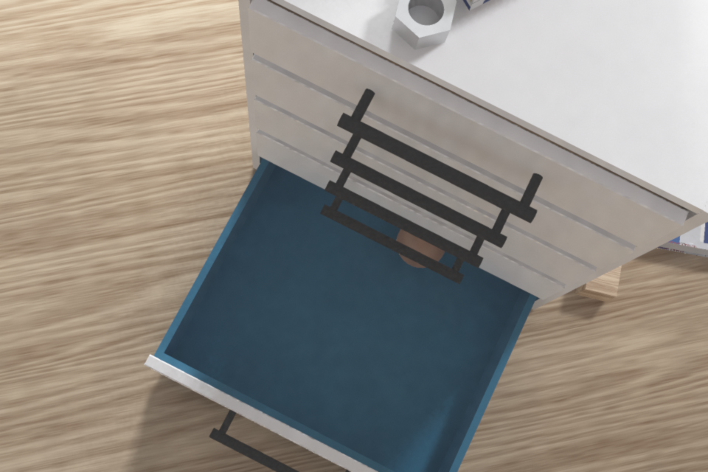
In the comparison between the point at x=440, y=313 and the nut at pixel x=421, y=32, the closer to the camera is the nut at pixel x=421, y=32.
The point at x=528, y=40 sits 65.1cm from the camera.
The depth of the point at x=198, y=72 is 111.2cm.
